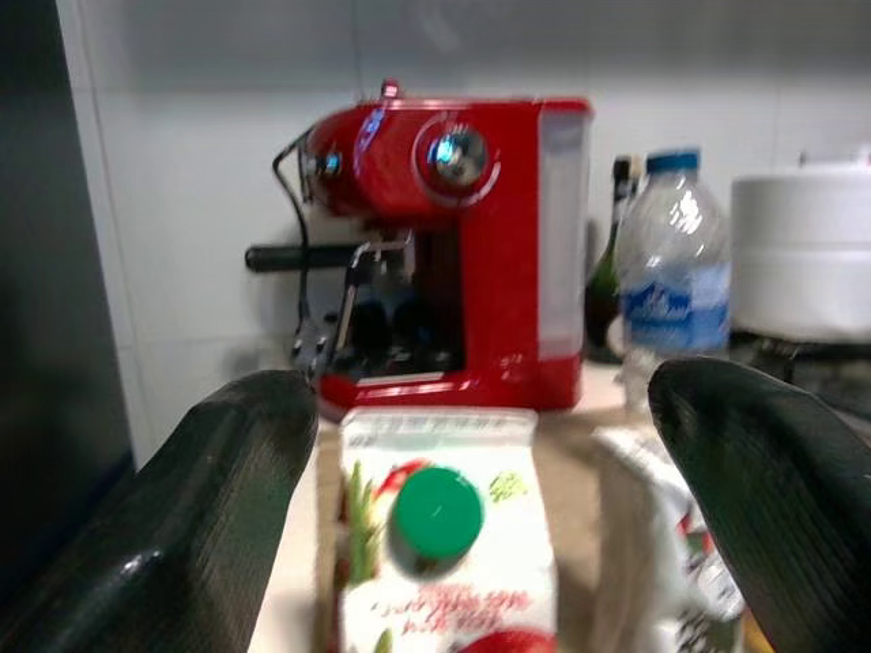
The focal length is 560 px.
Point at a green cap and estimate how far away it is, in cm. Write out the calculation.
Position in the image: (440, 509)
Endpoints: (405, 481), (471, 546)
Size in the image = √((471 - 405)² + (546 - 481)²) = 93 px
Real size ≈ 2.9 cm
Depth = focal length × real size / size in the image = 560 × 2.9 / 93 = 17.5 cm
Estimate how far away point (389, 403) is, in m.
0.48
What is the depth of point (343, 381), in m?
0.50
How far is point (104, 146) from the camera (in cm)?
61.0
